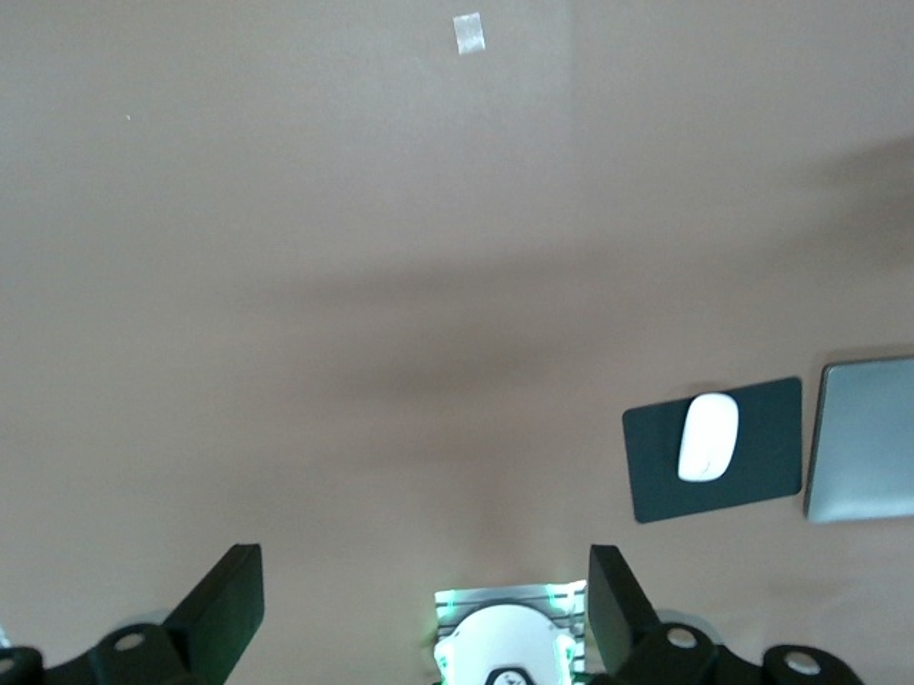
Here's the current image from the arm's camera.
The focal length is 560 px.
(1) Width of the mouse @ (710,435) please. Measure in millimeters.
Solution: 61 mm
(2) How far does the mouse @ (710,435) lie from the point of view of this shot? Measure in millimeters.
Solution: 620 mm
